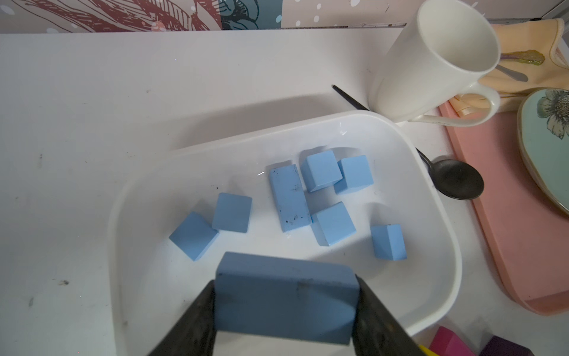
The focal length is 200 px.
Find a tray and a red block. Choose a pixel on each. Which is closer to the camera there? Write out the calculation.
Tray: at (157, 279), depth ≈ 16.1 cm
Red block: at (445, 336), depth ≈ 19.2 cm
Compare the depths: 16.1 < 19.2
Answer: tray
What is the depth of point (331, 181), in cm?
19.7
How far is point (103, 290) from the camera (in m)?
0.172
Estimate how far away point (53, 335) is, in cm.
15.9
